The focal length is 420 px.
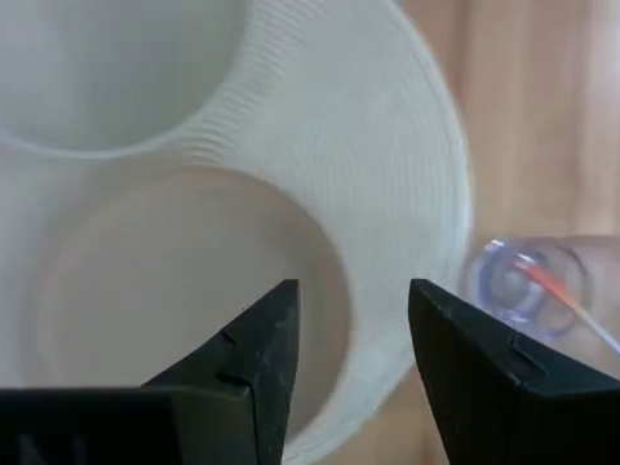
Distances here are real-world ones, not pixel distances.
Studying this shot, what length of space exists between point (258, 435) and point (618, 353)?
1.190ft

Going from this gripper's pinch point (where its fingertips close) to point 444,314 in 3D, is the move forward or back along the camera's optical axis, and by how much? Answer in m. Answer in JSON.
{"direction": "back", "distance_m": 0.025}

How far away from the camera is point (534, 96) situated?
11.84 inches

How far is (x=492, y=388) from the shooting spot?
0.07m

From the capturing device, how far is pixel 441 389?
8.6cm

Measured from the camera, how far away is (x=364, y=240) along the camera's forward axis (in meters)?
0.28

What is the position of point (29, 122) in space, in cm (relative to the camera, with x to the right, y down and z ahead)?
(-16.1, -6.3, 24.7)

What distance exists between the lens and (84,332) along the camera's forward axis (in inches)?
10.00

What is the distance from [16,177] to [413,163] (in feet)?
0.80

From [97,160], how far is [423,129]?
20.7 cm

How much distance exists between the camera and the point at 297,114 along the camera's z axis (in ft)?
0.89

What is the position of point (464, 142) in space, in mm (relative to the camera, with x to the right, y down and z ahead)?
(109, -63, 292)

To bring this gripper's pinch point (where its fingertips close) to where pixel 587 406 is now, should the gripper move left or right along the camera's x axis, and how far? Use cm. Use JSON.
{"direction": "right", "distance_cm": 1.7}

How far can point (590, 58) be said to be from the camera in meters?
0.31

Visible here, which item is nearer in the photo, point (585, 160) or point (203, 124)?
point (203, 124)

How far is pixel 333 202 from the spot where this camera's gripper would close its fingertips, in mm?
173

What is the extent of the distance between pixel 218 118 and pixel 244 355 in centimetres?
22.1

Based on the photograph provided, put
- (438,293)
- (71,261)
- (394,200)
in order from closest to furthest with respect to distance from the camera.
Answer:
(438,293) < (71,261) < (394,200)

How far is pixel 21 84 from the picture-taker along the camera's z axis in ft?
0.81

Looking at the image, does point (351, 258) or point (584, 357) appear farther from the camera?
point (584, 357)

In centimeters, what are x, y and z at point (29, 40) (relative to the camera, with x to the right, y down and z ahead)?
(-16.1, -11.0, 24.6)

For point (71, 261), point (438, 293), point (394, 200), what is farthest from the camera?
point (394, 200)

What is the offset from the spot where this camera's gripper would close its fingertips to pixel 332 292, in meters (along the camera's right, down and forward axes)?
(0.000, 0.021, 0.170)

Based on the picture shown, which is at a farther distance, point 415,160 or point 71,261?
point 415,160

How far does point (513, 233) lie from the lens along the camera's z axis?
30.0 cm

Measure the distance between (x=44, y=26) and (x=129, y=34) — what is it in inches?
1.81

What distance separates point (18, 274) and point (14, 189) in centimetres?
4.9
